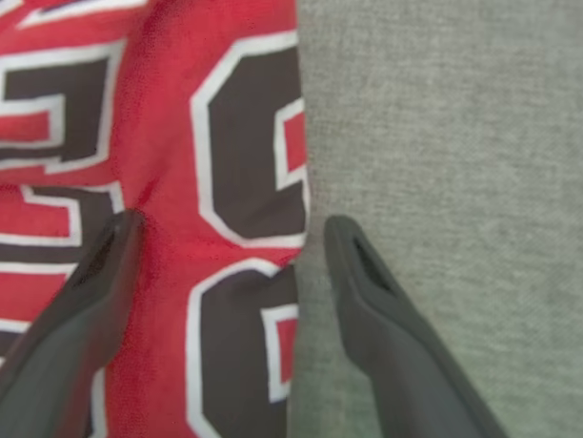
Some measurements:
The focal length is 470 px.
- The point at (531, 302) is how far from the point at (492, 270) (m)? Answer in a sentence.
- Between the point at (492, 270) and the point at (531, 302), the distance is 0.010 m.
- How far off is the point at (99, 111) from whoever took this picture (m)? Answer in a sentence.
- From the lens, the point at (99, 111) is about 0.085 m away.
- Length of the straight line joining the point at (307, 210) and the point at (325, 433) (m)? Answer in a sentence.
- Measured in 3D, the distance from the point at (307, 210) to the point at (325, 433) is 0.046 m.
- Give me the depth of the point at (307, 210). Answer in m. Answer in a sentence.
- The point at (307, 210) lies at roughly 0.098 m from the camera.
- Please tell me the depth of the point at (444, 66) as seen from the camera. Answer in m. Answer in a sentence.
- From the lens, the point at (444, 66) is about 0.113 m away.
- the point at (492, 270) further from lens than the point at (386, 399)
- Yes
